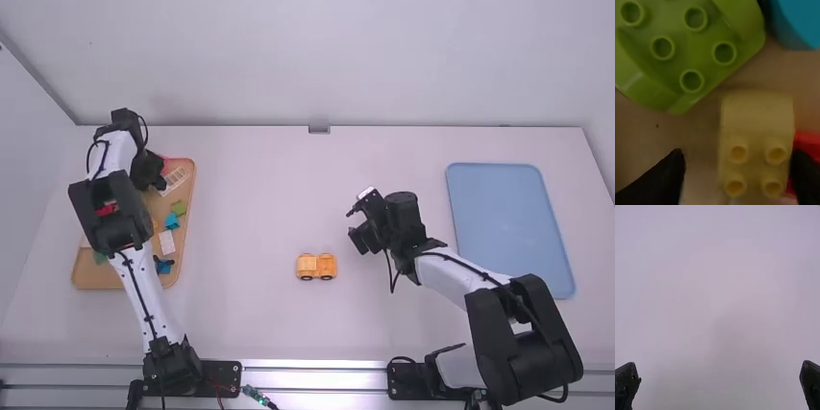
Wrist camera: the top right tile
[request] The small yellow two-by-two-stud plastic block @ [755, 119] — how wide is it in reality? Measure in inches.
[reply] around 1.3 inches
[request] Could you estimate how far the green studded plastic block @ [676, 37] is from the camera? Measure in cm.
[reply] around 7.1 centimetres
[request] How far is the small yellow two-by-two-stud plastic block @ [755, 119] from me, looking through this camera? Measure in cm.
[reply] around 7.9 centimetres
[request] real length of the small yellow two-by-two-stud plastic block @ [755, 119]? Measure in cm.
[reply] around 5.0 centimetres
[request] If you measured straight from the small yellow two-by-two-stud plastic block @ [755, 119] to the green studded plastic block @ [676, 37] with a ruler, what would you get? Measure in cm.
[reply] around 4.6 centimetres
